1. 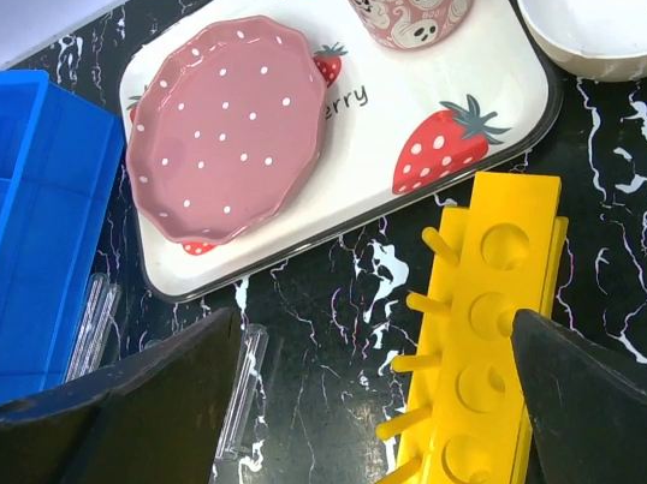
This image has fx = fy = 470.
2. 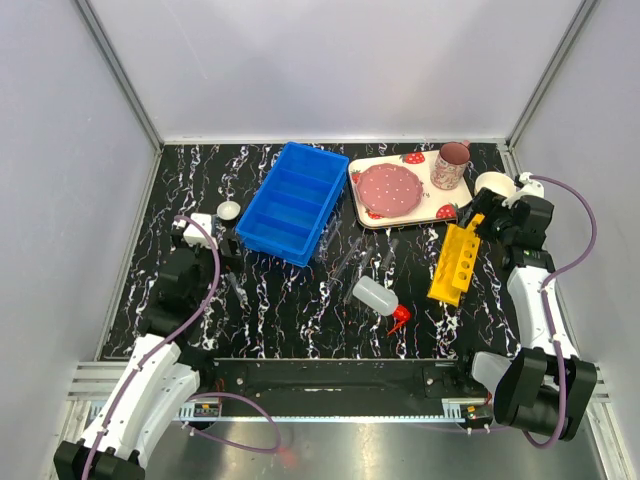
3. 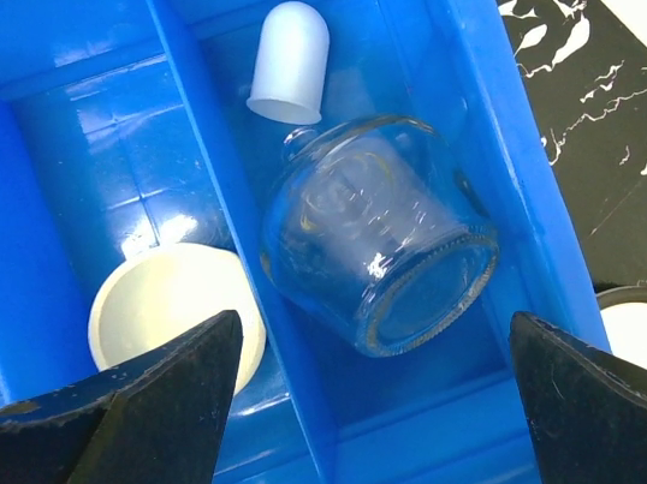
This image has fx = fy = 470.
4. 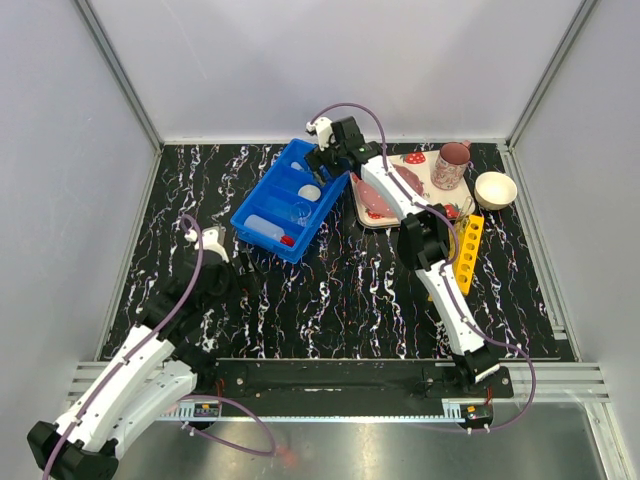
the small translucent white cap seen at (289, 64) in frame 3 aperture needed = 3cm
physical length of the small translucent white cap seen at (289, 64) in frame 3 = 5cm
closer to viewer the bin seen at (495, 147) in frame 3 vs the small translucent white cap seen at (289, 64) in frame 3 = the bin
